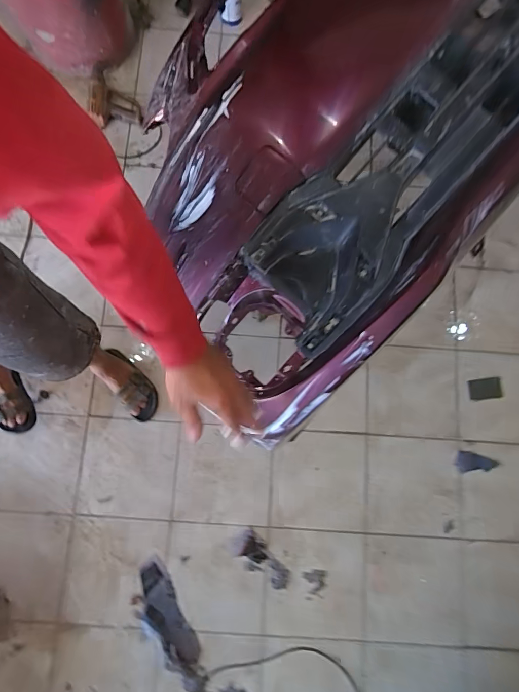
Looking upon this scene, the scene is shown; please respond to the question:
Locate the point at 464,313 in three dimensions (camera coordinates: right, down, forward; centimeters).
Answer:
(70.6, -11.1, 128.5)

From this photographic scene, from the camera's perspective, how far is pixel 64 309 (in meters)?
0.728

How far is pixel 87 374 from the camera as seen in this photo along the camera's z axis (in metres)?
1.234

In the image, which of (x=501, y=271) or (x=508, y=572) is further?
(x=501, y=271)

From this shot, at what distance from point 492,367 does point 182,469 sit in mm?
1074

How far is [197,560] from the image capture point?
1114 mm

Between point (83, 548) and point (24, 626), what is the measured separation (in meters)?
0.264

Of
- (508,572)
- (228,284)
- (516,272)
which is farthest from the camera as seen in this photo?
(516,272)

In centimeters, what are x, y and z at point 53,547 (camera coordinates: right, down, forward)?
(-62.0, 60.8, 112.0)

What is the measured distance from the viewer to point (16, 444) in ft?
3.822

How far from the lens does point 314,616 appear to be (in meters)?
1.096

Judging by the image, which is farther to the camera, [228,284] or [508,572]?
[508,572]

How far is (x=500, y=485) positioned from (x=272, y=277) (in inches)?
43.40

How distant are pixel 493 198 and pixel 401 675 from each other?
127.6cm

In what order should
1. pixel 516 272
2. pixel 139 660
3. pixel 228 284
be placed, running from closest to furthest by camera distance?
1. pixel 228 284
2. pixel 139 660
3. pixel 516 272

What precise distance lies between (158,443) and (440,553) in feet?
3.056

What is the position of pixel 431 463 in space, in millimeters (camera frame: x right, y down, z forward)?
(544, 371, 1176)

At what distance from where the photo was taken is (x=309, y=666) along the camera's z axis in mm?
1071

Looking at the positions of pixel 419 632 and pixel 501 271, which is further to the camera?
pixel 501 271

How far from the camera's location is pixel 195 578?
3.618 feet

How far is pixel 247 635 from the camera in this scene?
108.0cm

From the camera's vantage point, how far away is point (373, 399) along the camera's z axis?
1.224 m

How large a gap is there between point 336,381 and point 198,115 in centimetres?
44.8
